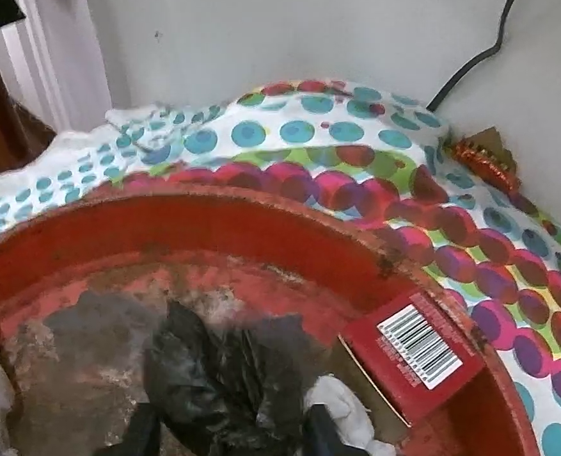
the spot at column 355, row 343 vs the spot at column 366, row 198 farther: The spot at column 366, row 198.
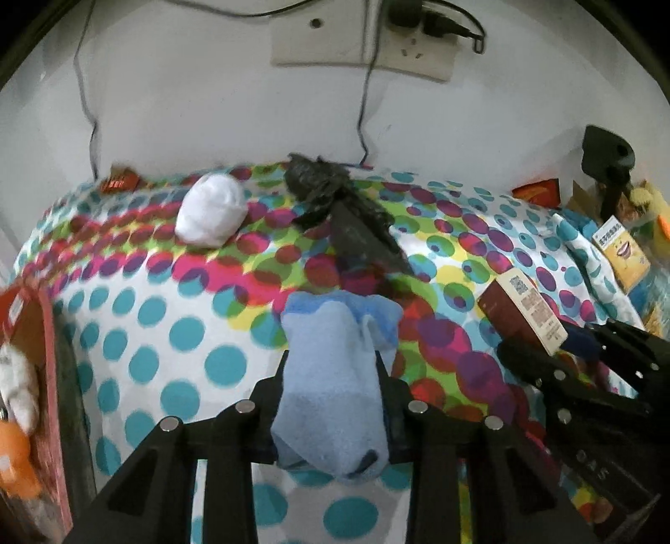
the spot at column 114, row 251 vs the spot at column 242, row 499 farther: The spot at column 114, row 251.
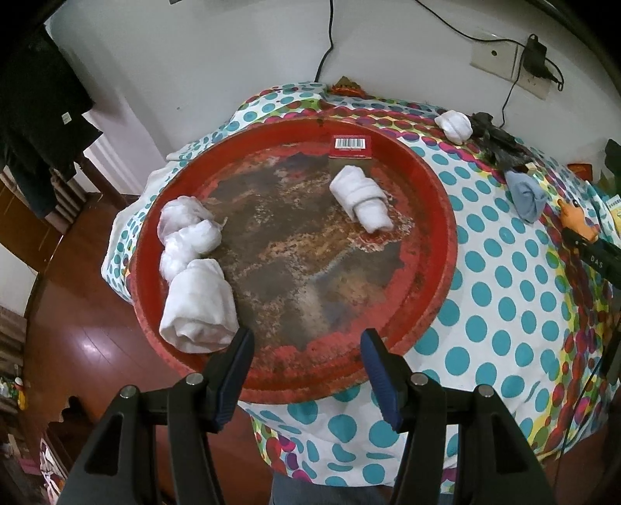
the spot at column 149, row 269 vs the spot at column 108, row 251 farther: The spot at column 108, row 251.
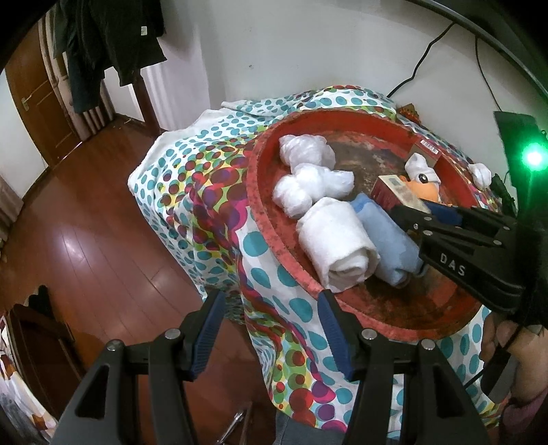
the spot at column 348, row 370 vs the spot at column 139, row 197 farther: The spot at column 139, row 197.
